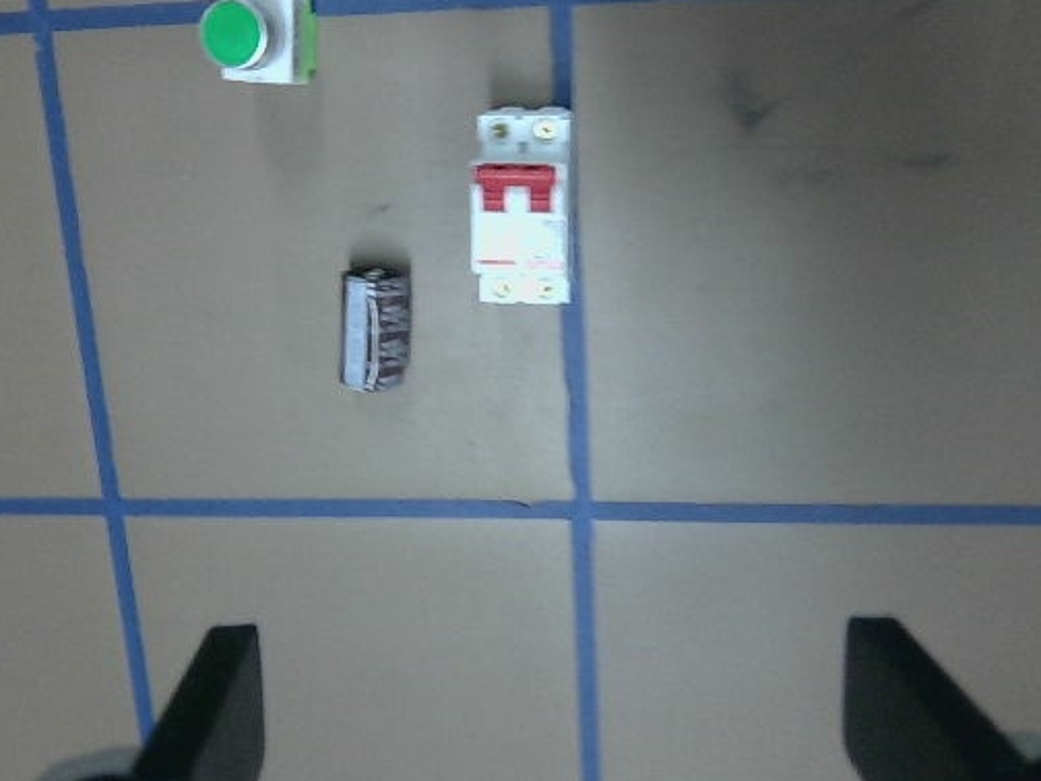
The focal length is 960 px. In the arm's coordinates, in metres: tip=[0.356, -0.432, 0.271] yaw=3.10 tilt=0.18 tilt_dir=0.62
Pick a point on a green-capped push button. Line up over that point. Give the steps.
Green-capped push button: pixel (232, 32)
Spot straight below the gripper: (585, 293)
Gap right in the picture: about -0.133 m
Gap up in the picture: about 0.113 m
Picture right, in the arm's axes = (cos(yaw), sin(yaw)) = (cos(3.10), sin(3.10)) = (-0.999, 0.042)
Picture up, in the arm's axes = (-sin(yaw), cos(yaw)) = (-0.042, -0.999)
Move = gap right * picture right + gap up * picture up = -0.133 * (-0.999, 0.042) + 0.113 * (-0.042, -0.999) = (0.128, -0.118) m
New position = tip + move = (0.356, -0.432) + (0.128, -0.118) = (0.484, -0.550) m
Length of the move = sqrt(0.128^2 + (-0.118)^2) = 0.174 m
Lined up already (within 0.02 m)? 0.174 >= 0.02, so no
